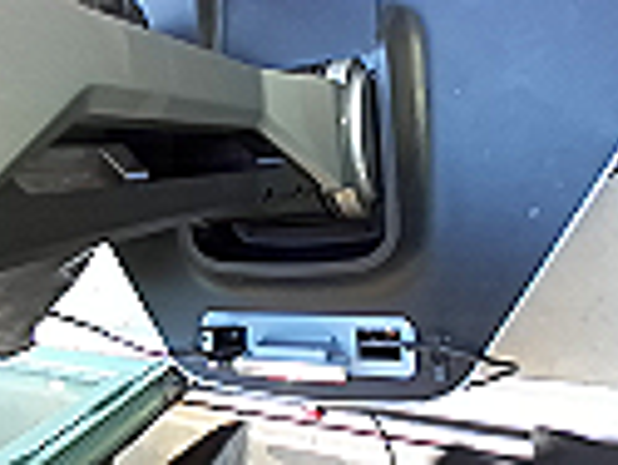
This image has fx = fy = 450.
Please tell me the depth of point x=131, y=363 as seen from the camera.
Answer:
93.3 cm
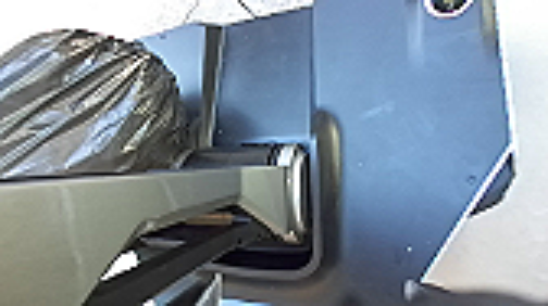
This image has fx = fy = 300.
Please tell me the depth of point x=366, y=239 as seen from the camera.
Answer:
37.3 cm
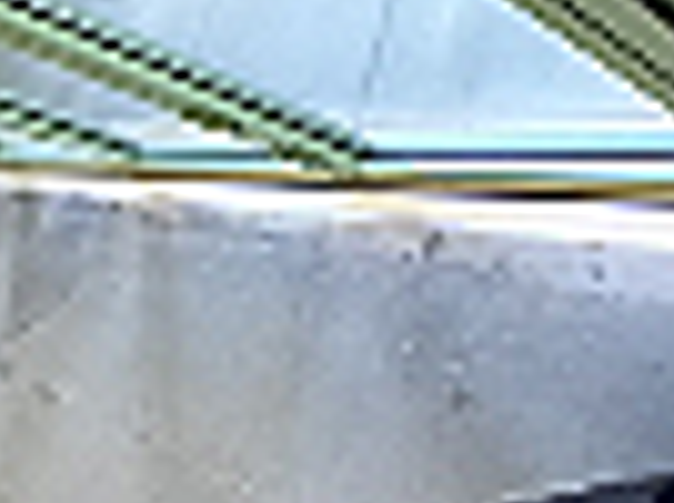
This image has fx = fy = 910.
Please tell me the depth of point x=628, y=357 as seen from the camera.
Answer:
119.7 cm
